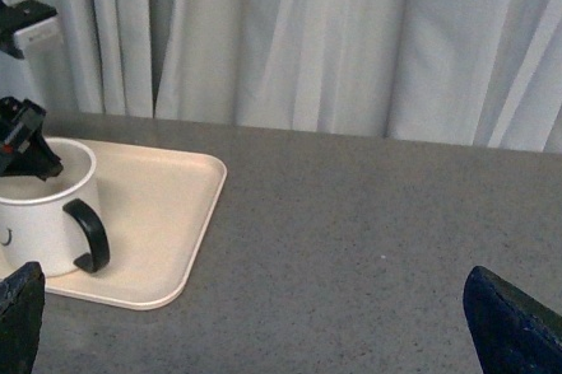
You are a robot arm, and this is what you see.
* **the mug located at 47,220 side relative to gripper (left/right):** left
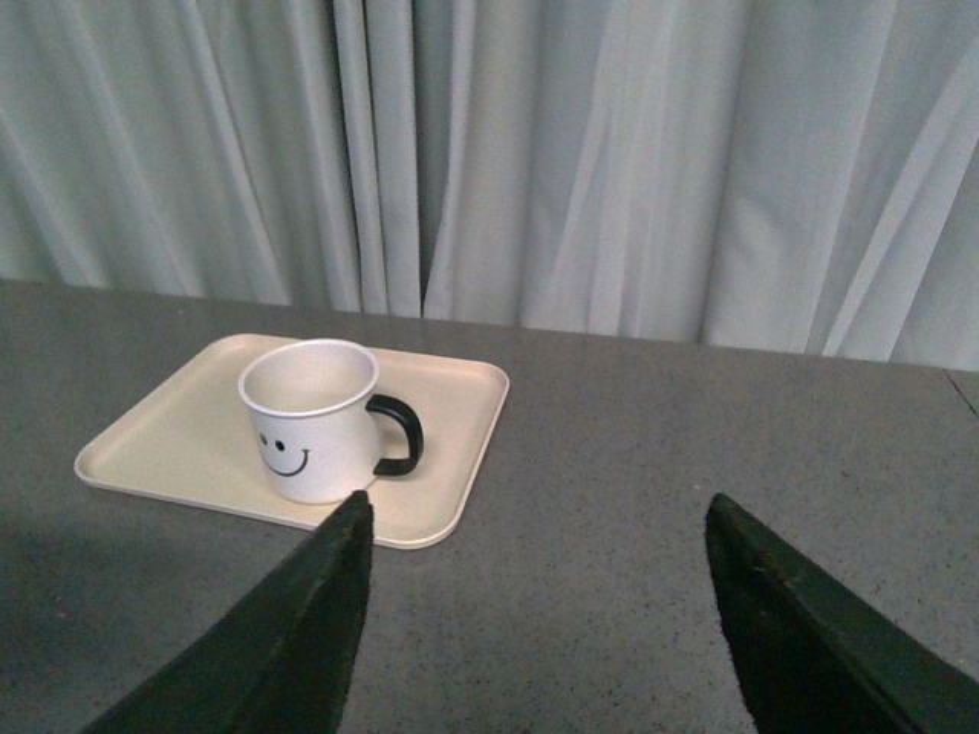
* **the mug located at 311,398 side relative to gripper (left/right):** left
